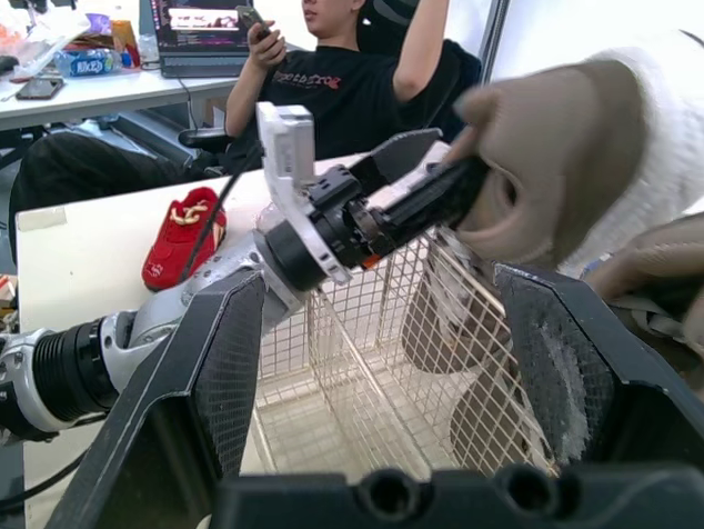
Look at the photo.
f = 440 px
**Question:** How much extra depth does the spot at pixel (361, 50) have over the spot at pixel (324, 337)?
A) 112 centimetres
B) 75 centimetres
**Answer:** B)

**Question:** Taking 140 centimetres as the threshold, is the spot at pixel (232, 108) beyond it from the camera?
A) Yes
B) No
**Answer:** B)

**Question:** Between the spot at pixel (434, 392) and the spot at pixel (154, 258), which is at greater depth?
A) the spot at pixel (154, 258)
B) the spot at pixel (434, 392)
**Answer:** A)

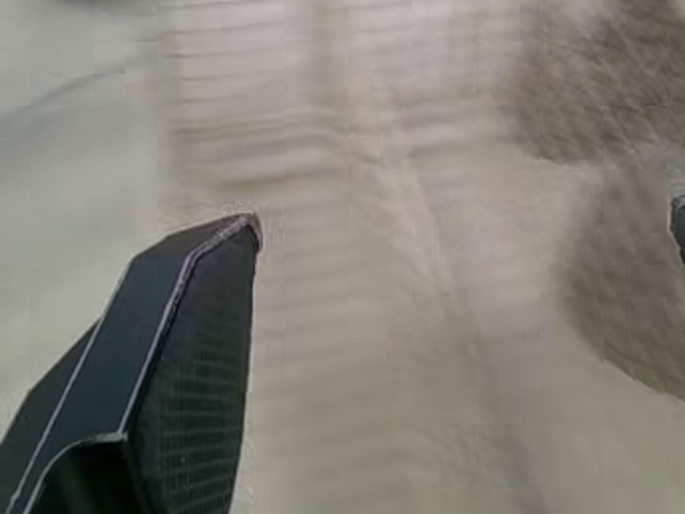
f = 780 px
**Question:** How much extra depth does the spot at pixel (253, 118) have over the spot at pixel (132, 503)?
A) 23 centimetres
B) 10 centimetres
C) 34 centimetres
D) 15 centimetres
**Answer:** C)

**Question:** Taking 19 centimetres as the threshold, is the spot at pixel (383, 184) beyond it from the camera?
A) Yes
B) No
**Answer:** A)

**Question:** Between the spot at pixel (231, 415) and the spot at pixel (114, 409), which is at greater depth?
A) the spot at pixel (231, 415)
B) the spot at pixel (114, 409)
**Answer:** A)

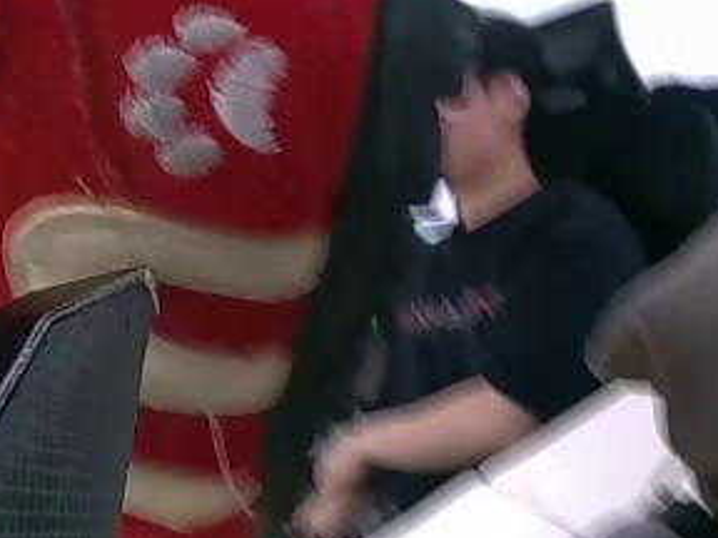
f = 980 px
**Question:** How much extra depth does the spot at pixel (292, 409) have over the spot at pixel (365, 56)? No need to be exact.
**Answer:** 3 centimetres

**Question:** Taking 20 centimetres as the threshold, is the spot at pixel (140, 242) beyond it from the camera?
A) Yes
B) No
**Answer:** B)

**Question:** Between the spot at pixel (292, 424) and the spot at pixel (28, 474), which is at greater depth?
A) the spot at pixel (28, 474)
B) the spot at pixel (292, 424)
**Answer:** B)

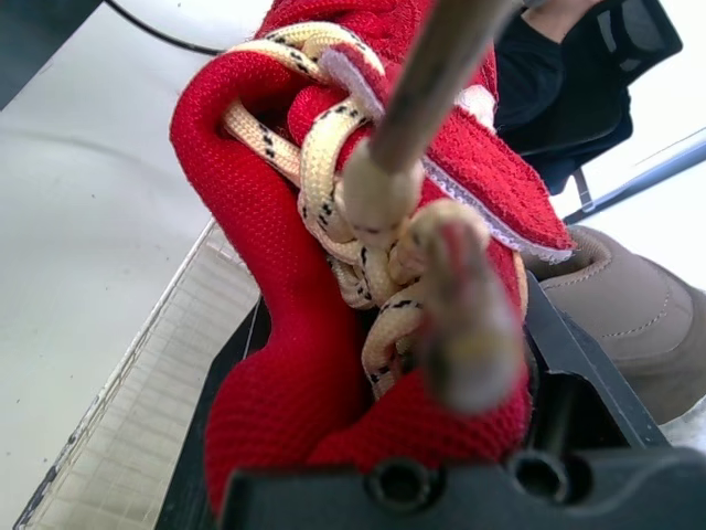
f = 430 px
**Question:** Taking 49 centimetres as the threshold, is the spot at pixel (697, 173) beyond it from the camera?
A) Yes
B) No
**Answer:** A)

